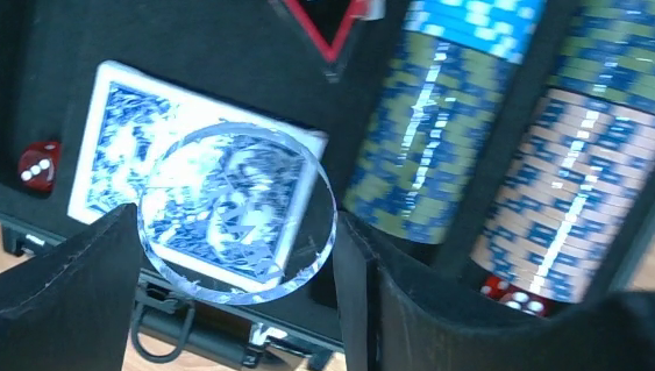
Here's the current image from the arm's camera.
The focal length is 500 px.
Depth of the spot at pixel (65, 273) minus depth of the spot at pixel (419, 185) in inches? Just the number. -3.4
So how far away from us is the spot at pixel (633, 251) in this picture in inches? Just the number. 7.7
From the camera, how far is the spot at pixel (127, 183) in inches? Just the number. 7.4
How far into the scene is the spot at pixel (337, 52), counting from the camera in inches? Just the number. 6.4
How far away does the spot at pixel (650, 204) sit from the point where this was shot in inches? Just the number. 7.5
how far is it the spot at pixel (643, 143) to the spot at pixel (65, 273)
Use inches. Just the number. 6.7
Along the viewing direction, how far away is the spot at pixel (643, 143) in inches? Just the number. 6.6
